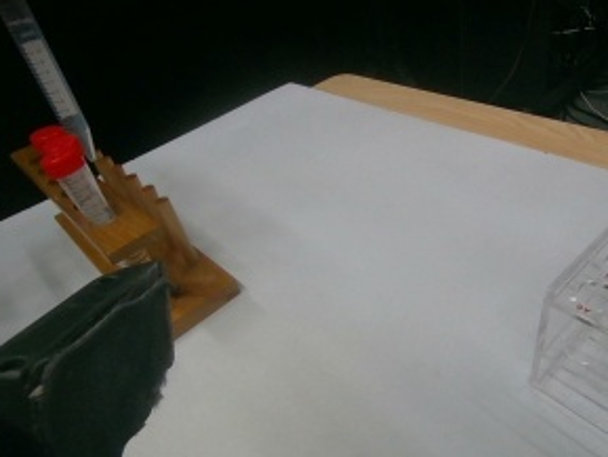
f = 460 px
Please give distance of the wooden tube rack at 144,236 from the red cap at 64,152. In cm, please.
Just about 6.6 cm.
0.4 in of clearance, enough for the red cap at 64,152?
Nope
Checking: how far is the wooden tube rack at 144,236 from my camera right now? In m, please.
The camera is 0.273 m from the wooden tube rack at 144,236.
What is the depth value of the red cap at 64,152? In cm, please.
The camera is 26.5 cm from the red cap at 64,152.
